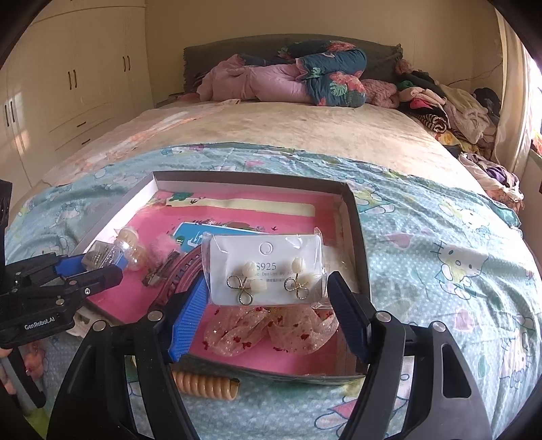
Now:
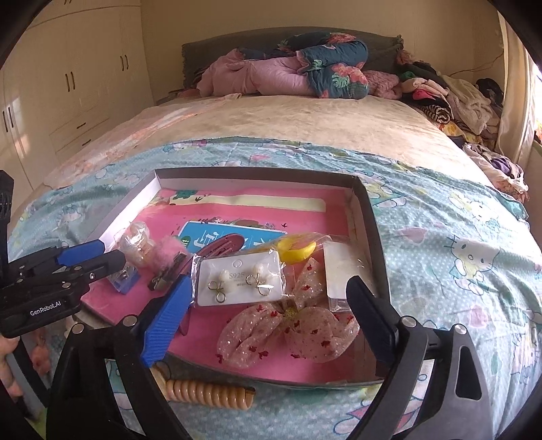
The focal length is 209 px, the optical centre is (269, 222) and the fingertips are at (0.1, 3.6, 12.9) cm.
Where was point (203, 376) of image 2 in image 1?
[190, 367]
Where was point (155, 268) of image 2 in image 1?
[150, 264]
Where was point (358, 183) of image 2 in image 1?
[347, 190]
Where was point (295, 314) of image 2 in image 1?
[279, 310]
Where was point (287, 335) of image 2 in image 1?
[269, 328]
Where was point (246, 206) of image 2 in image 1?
[239, 209]
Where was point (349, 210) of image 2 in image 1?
[337, 215]
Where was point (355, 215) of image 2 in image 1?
[343, 220]
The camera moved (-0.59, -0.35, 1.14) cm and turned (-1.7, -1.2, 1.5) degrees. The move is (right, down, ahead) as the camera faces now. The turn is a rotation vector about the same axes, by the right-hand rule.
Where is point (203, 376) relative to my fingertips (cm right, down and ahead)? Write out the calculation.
In image 1: (190, 367)
Lens distortion: too large to triangulate
Estimated depth ≈ 11.4 cm
Right of the camera ≈ -4.7 cm
Down from the camera ≈ 11.1 cm
Offset = (right, down, depth) − fingertips = (-4.7, 11.1, 11.4) − (0.1, 3.6, 12.9) = (-4.8, 7.5, -1.5) cm
Would closing now pinch that exact spot? no
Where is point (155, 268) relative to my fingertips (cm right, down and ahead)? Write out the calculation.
In image 1: (150, 264)
Lens distortion: too large to triangulate
Estimated depth ≈ 16.6 cm
Right of the camera ≈ -10.3 cm
Down from the camera ≈ 4.2 cm
Offset = (right, down, depth) − fingertips = (-10.3, 4.2, 16.6) − (0.1, 3.6, 12.9) = (-10.4, 0.6, 3.7) cm
Would closing now pinch that exact spot? no
